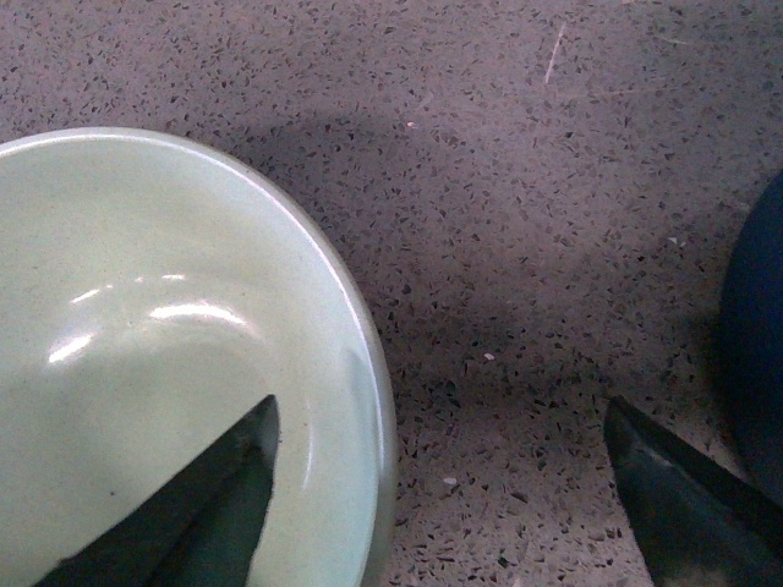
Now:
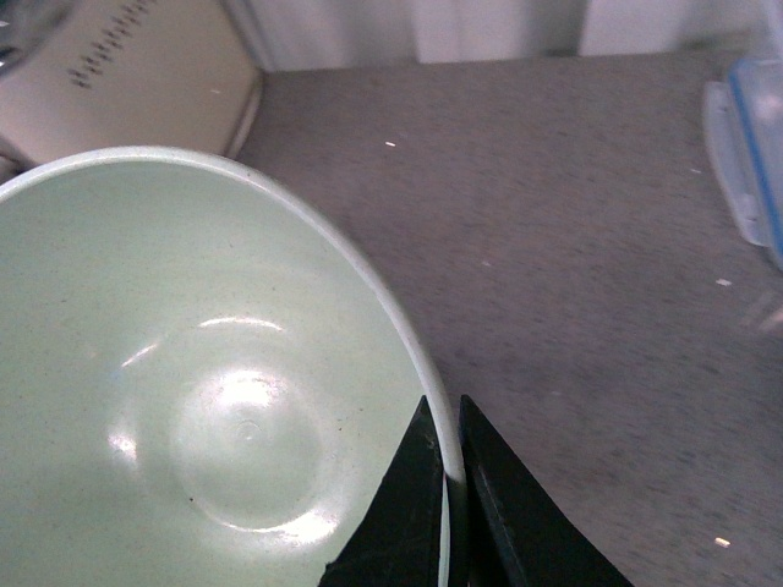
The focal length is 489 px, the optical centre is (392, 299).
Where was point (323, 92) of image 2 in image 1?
out of view
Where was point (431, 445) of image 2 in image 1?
on the gripper
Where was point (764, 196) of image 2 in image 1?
out of view
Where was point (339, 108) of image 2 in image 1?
out of view
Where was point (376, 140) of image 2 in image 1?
out of view
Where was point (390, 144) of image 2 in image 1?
out of view
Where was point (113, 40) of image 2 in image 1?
out of view
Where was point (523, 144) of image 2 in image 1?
out of view
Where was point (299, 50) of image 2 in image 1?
out of view
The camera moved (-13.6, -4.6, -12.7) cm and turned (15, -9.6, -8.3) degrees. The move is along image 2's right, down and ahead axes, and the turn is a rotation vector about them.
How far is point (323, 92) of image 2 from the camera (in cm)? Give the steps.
Same point in image 1: out of view, so can't triangulate
Depth ~ 47.9 cm
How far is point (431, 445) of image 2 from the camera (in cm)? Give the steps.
Same point in image 1: it moves with the camera, so can't triangulate
Depth ~ 8.1 cm
